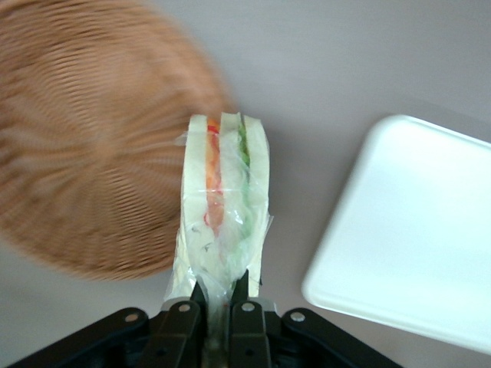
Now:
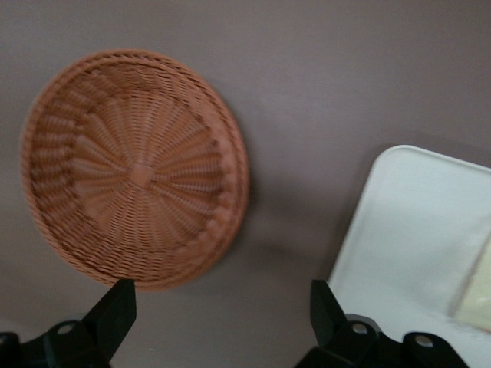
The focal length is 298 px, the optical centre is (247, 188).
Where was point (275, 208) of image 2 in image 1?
hidden
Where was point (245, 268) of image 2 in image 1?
hidden
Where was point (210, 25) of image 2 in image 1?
out of view
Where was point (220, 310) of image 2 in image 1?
hidden
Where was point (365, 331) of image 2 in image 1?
on the gripper
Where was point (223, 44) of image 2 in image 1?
out of view
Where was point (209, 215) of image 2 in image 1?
hidden
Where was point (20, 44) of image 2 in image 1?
out of view
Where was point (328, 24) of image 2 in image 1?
out of view
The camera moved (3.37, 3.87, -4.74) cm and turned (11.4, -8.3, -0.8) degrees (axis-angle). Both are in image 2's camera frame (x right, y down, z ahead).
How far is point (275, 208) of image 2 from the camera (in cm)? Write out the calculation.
In image 1: hidden, so can't triangulate
Estimated depth ≈ 38.8 cm
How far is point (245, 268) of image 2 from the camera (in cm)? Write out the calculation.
In image 1: hidden, so can't triangulate
Estimated depth ≈ 40.8 cm
